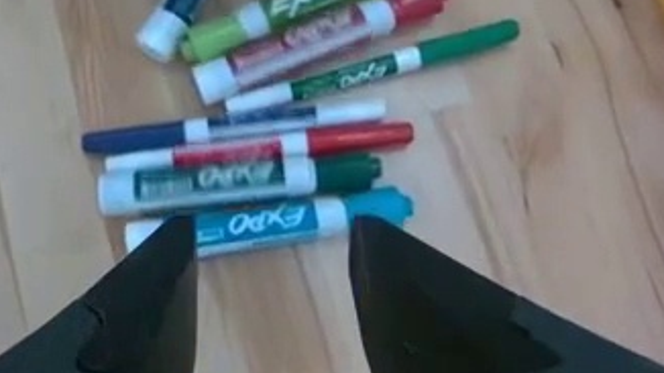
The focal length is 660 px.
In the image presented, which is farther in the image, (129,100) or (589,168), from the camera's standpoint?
(589,168)

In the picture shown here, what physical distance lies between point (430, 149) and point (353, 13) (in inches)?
2.77

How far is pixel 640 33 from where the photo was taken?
329 millimetres

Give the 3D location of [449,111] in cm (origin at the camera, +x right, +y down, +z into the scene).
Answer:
(5.1, -3.5, 31.3)

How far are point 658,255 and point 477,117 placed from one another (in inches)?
3.70

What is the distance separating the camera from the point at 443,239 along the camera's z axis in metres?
0.304

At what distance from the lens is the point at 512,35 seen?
31.1 centimetres

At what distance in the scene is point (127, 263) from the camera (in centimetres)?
8.4

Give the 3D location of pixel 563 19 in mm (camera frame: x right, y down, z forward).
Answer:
(106, -79, 326)

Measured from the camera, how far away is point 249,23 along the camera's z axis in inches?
11.40

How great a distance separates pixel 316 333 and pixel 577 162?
0.452 ft

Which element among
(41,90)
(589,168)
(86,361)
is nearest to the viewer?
(86,361)

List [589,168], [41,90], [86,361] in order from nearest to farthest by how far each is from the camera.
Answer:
1. [86,361]
2. [41,90]
3. [589,168]

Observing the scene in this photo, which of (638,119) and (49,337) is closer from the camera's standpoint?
(49,337)

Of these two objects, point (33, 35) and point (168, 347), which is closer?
point (168, 347)

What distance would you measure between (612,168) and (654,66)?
0.175 feet

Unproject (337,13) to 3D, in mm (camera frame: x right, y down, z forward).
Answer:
(2, -79, 299)

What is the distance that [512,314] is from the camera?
0.076 m

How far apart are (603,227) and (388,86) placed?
0.360 feet

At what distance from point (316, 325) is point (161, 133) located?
0.106 metres

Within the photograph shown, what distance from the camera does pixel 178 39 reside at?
0.292 meters

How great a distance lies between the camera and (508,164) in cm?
31.2

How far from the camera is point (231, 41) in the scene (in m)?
0.289
